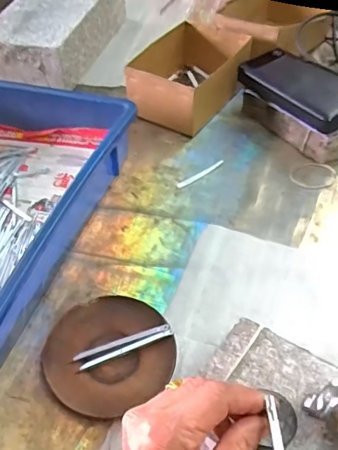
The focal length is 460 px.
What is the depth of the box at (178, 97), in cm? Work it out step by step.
Endpoints: (209, 27), (169, 129)
Real size ≈ 15.2 cm
Apparent size = sqrt((209 - 169)^2 + (129 - 27)^2) = 110 px
Distance = focal length * real size / apparent size = 460 * 15.2 / 110 = 63.6 cm
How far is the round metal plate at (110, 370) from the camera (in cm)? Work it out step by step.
Endpoints: (40, 357), (176, 357)
Real size ≈ 12.4 cm
Apparent size = 176 - 40 = 136 px
Distance = focal length * real size / apparent size = 460 * 12.4 / 136 = 41.9 cm
